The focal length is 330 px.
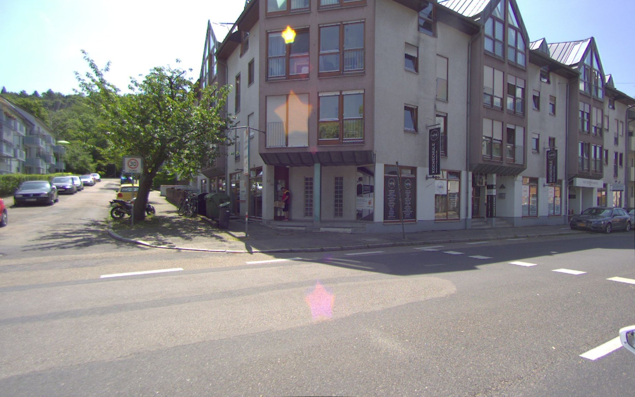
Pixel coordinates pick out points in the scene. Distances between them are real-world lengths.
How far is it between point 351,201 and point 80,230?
10985 millimetres

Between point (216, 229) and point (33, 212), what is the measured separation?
9.75m

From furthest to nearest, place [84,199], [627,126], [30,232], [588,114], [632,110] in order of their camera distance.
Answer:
[627,126] → [632,110] → [588,114] → [84,199] → [30,232]

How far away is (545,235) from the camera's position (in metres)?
14.8

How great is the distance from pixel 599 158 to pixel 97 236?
3633cm

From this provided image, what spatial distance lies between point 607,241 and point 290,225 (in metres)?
12.6

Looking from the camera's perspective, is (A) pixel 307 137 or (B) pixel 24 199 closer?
(A) pixel 307 137

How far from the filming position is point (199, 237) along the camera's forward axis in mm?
11344

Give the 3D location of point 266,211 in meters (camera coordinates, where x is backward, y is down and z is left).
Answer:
(-15.74, 0.50, 2.59)

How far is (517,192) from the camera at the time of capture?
21.0 m

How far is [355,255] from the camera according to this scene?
8.75 metres

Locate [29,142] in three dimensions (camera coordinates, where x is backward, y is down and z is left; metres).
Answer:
(-43.40, -7.48, 38.68)

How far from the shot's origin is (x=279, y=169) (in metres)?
16.6

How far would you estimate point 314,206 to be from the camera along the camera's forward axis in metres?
14.8

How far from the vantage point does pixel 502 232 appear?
15399 millimetres

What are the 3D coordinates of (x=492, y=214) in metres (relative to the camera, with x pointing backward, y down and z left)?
(-19.59, 0.76, -10.37)

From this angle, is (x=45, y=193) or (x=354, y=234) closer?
(x=354, y=234)

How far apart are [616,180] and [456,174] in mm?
21194

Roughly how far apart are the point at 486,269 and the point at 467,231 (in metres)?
9.00

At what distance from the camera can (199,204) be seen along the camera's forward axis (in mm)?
17752

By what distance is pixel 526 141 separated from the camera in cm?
2163

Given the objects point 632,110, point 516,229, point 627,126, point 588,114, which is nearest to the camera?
point 516,229

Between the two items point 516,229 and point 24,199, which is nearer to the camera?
point 516,229
